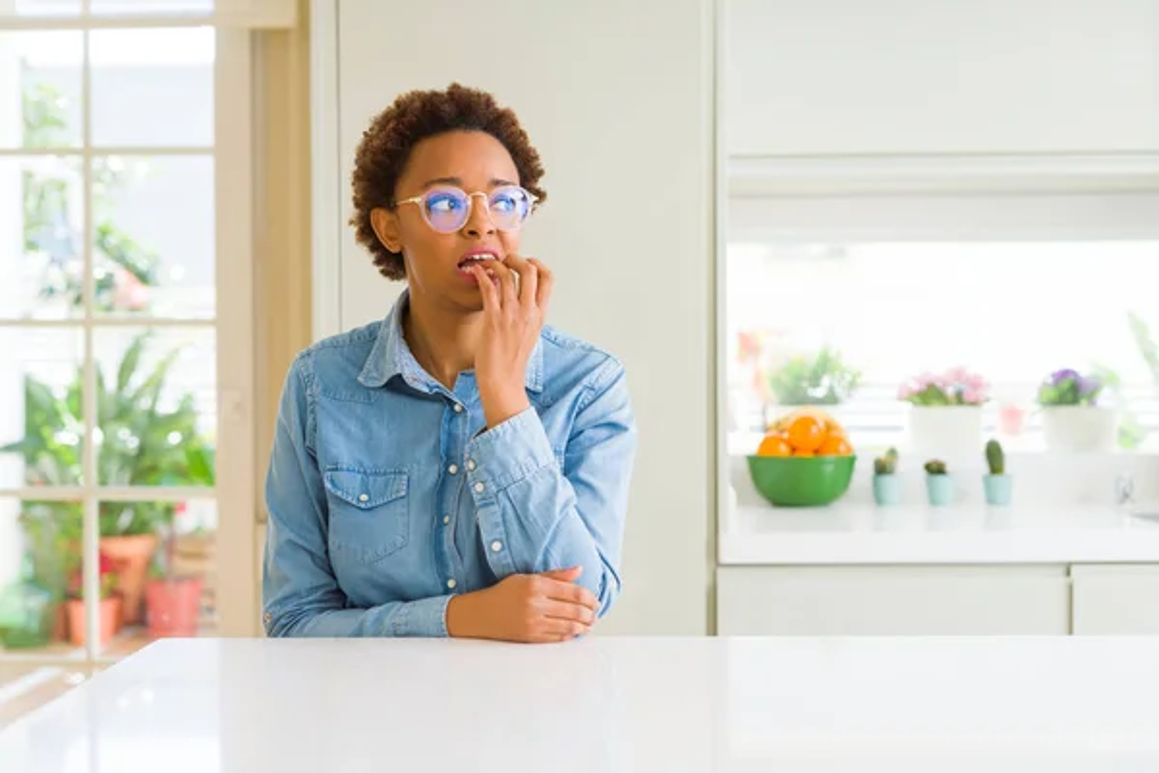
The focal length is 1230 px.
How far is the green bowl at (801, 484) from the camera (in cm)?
290.2
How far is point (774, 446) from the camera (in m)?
2.953
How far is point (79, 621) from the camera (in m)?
2.834
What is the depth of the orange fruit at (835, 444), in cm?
294.7
